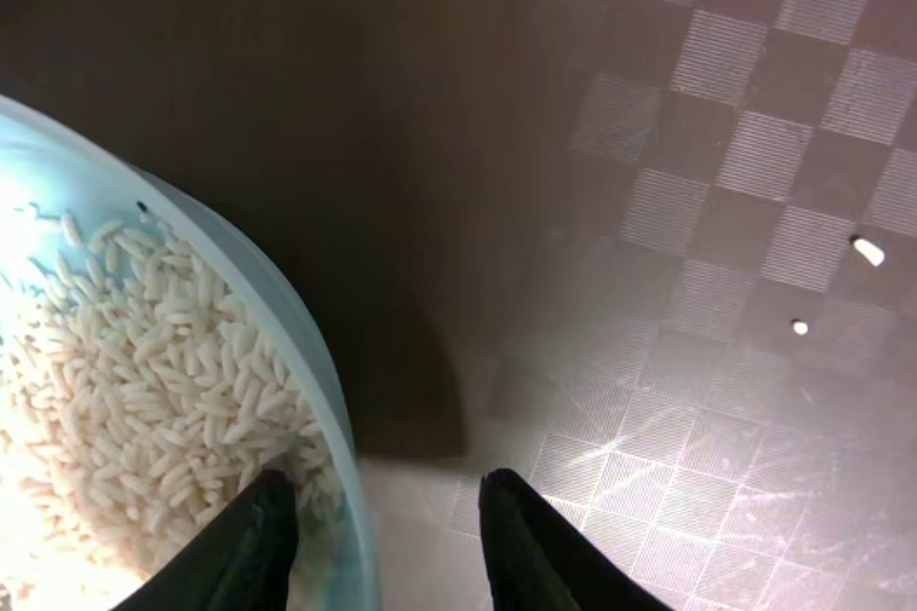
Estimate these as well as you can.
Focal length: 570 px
For the fingers to point straight at the serving tray at (725, 283), how much horizontal and vertical travel is needed?
a: 0.06 m left; 0.03 m up
b: 0.06 m left; 0.03 m down
c: 0.06 m right; 0.03 m down
d: 0.06 m right; 0.03 m up

d

Along the approach direction, how far is the serving tray at (725, 283) past the fingertips? A rough figure will do.

0.02 m

